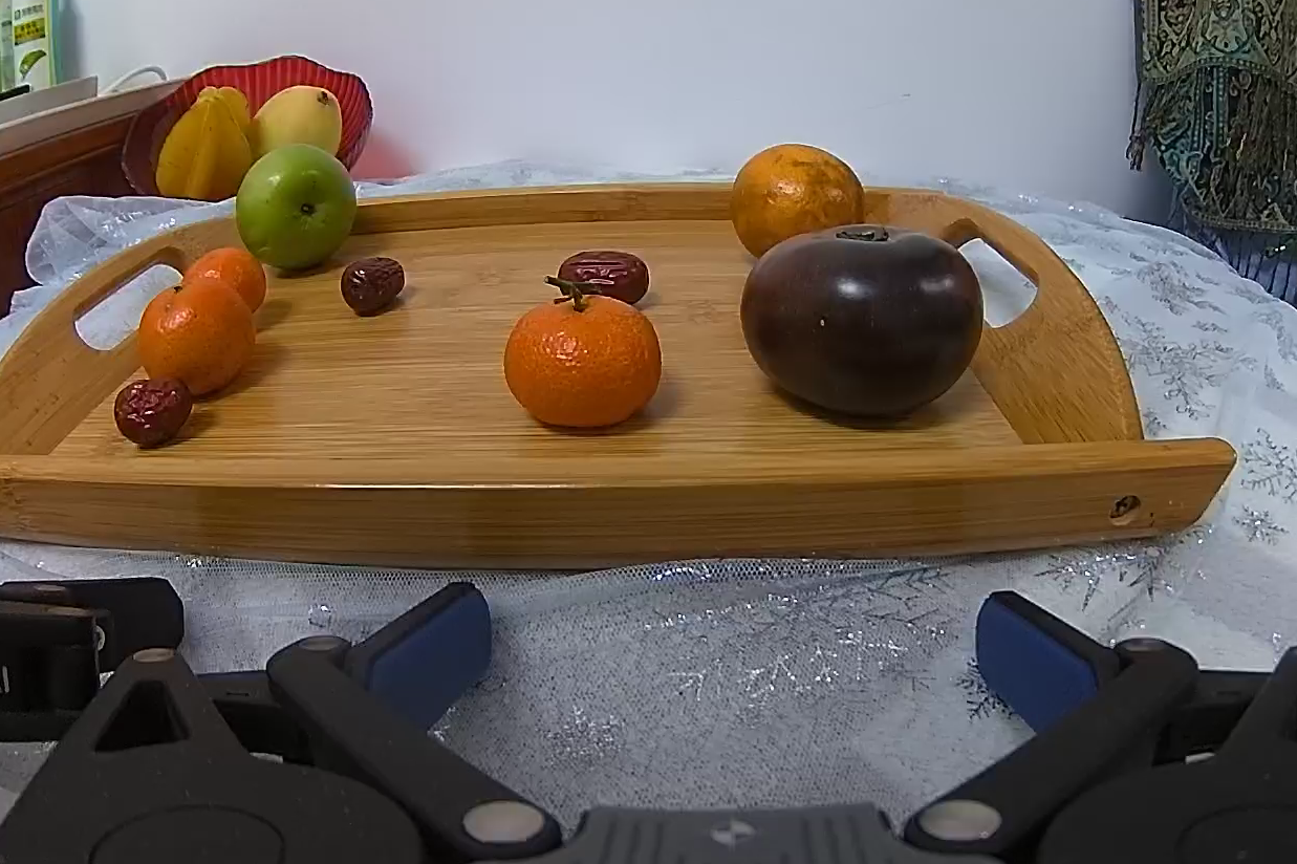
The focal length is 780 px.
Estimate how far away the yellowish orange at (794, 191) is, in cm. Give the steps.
Physical size ≈ 5.1 cm
Edges: (728, 214), (853, 171)
Apparent size = √((853 - 728)² + (214 - 171)²) = 132 px
Distance from the camera = focal length × physical size / apparent size = 780 × 5.1 / 132 = 30.1 cm
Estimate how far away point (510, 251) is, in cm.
33.3
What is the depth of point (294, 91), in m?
0.47
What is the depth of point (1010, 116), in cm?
68.0
